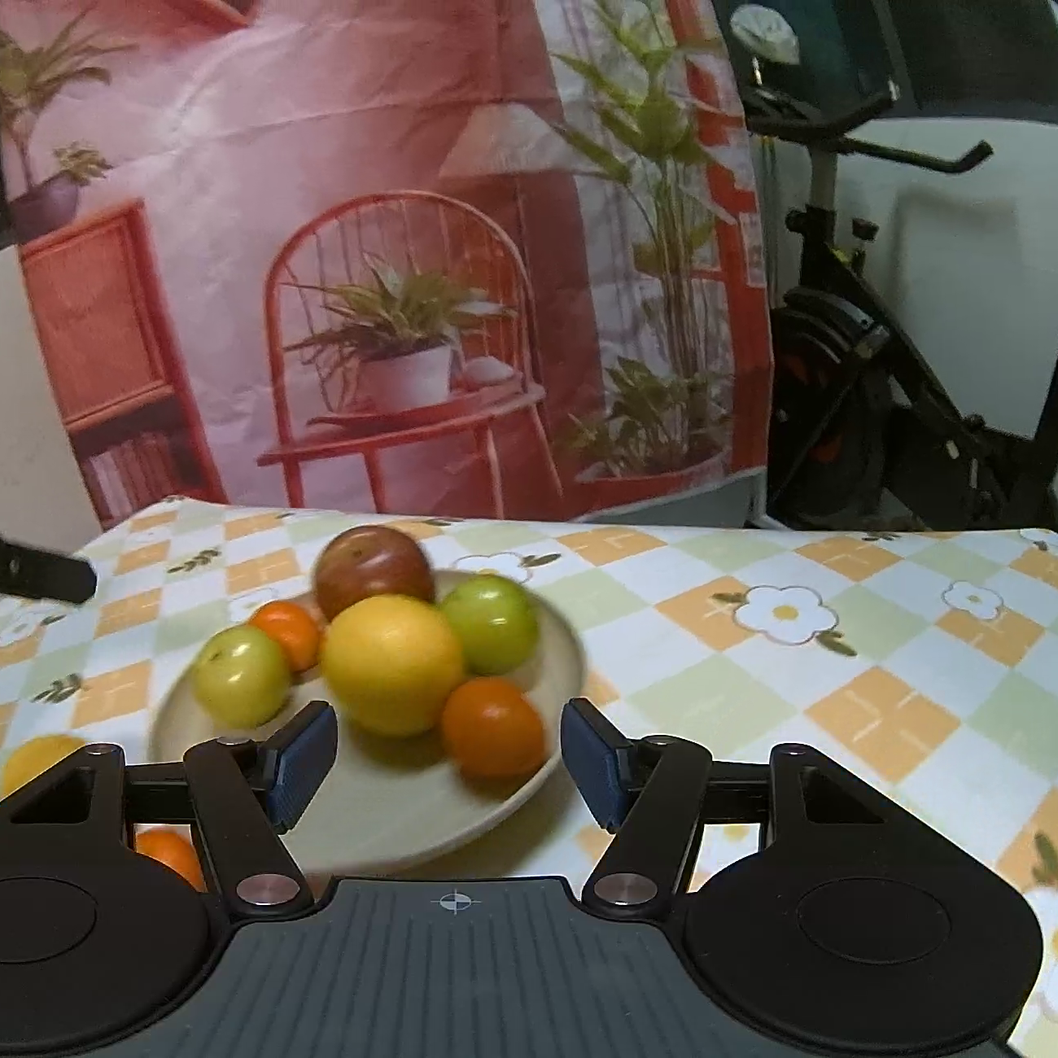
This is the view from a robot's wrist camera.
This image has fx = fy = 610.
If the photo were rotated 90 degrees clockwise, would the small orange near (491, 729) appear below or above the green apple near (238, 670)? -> below
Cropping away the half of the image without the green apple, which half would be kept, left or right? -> left
